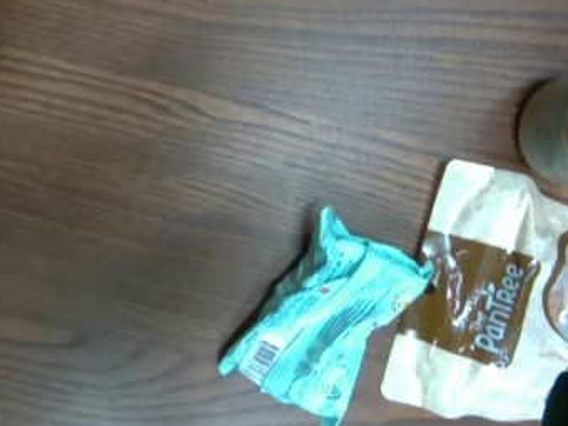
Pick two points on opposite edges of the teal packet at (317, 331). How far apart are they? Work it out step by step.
Physical size ~ 11.1 cm
Endpoints: (276, 398), (374, 243)
Apparent size = sqrt((374 - 276)**2 + (398 - 243)**2) = 183 px
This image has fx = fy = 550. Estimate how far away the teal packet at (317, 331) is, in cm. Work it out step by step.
Distance from the camera = focal length * physical size / apparent size = 550 * 11.1 / 183 = 33.4 cm
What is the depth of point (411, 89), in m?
0.33
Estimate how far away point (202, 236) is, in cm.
33.6
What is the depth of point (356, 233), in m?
0.34
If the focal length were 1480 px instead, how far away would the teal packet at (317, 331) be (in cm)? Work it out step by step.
Distance from the camera = focal length * physical size / apparent size = 1480 * 11.1 / 183 = 89.8 cm
